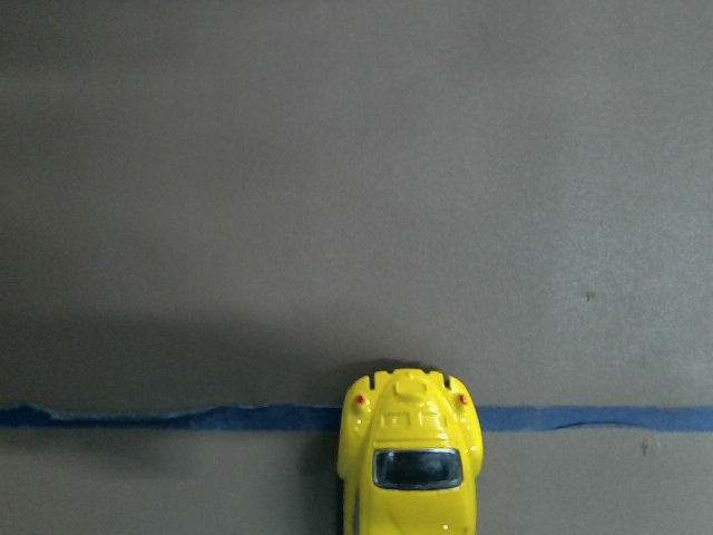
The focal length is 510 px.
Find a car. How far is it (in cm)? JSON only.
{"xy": [409, 457], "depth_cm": 14.7}
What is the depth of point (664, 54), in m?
0.163
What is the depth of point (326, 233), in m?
0.169
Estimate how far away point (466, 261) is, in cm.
17.2
